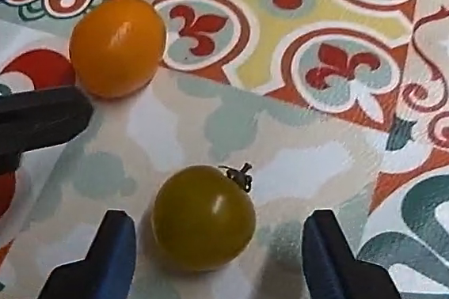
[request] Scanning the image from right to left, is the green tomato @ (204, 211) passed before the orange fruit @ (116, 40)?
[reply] yes
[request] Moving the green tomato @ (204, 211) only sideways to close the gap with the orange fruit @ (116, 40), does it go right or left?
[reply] left
